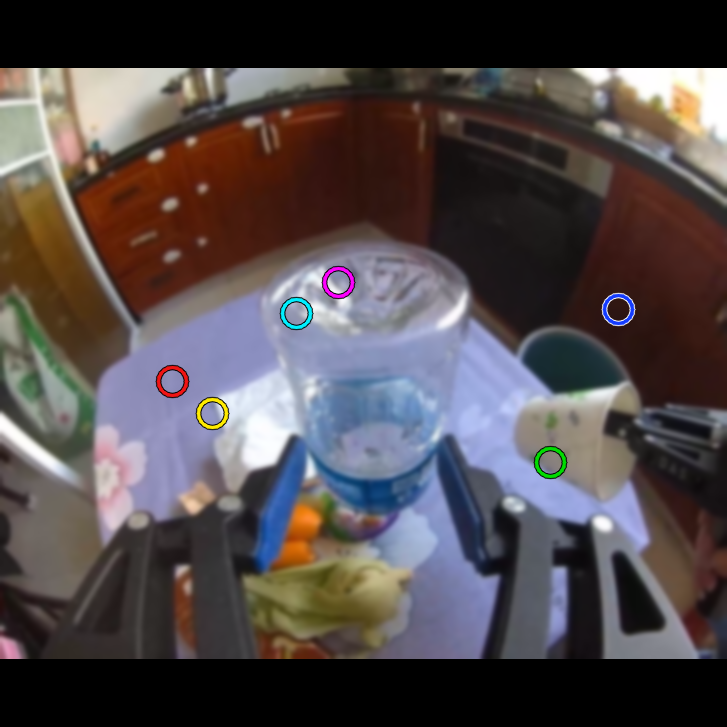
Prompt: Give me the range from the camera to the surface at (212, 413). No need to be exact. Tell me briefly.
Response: I'd say 36 centimetres.

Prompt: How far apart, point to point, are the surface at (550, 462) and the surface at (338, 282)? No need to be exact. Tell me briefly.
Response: About 18 centimetres.

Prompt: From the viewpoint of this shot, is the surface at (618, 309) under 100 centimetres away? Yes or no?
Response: yes

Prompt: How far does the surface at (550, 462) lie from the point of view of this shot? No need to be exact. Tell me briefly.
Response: I'd say 17 centimetres.

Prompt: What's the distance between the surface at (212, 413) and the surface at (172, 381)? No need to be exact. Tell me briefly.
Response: About 10 centimetres, straight-line.

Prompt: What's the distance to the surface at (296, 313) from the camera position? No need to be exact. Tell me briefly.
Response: It's roughly 8 centimetres from the lens.

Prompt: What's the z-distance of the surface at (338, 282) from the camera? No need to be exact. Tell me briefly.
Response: Around 9 centimetres.

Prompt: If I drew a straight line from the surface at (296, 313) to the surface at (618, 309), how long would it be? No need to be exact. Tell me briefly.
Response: The distance is about 78 centimetres.

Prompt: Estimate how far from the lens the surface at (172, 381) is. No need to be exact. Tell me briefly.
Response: 40 centimetres from the camera.

